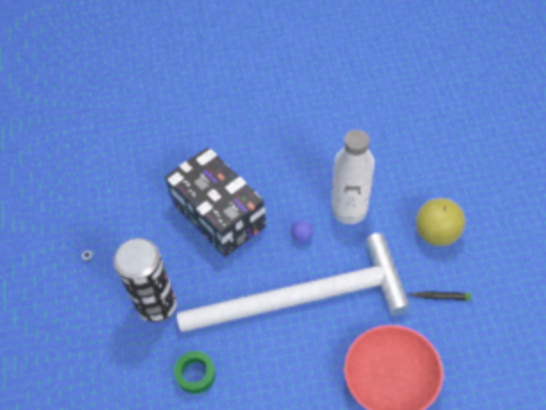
So how far away from us is point 224,106 in this picture?
About 110.9 cm from the camera.
Estimate how far from the lens the bottle at 353,178 is.
Its depth is about 89.5 cm.
Tell me the distance between the camera and the can at 145,280.
The can at 145,280 sits about 81.5 cm away.
In this image, is the hammer at 310,292 over 50 cm away from the camera?
Yes.
